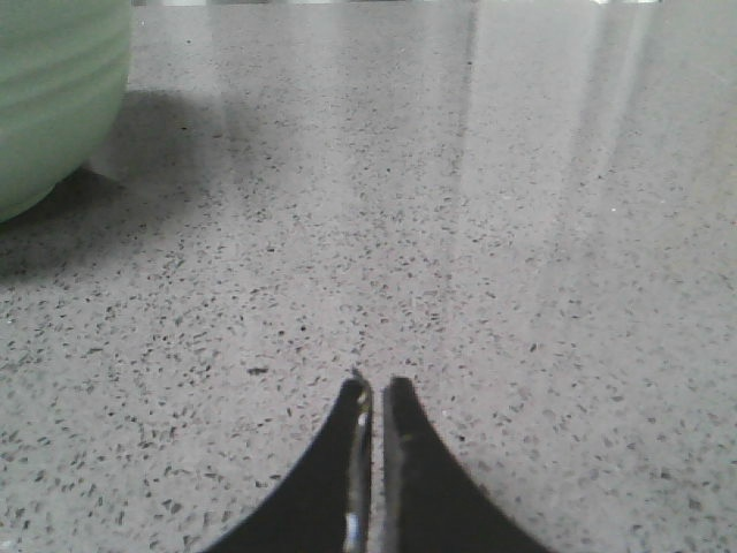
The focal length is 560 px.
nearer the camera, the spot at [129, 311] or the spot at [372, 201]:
the spot at [129, 311]
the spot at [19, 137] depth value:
0.194 m
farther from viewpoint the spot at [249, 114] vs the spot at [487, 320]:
the spot at [249, 114]
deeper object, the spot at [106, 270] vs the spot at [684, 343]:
the spot at [106, 270]
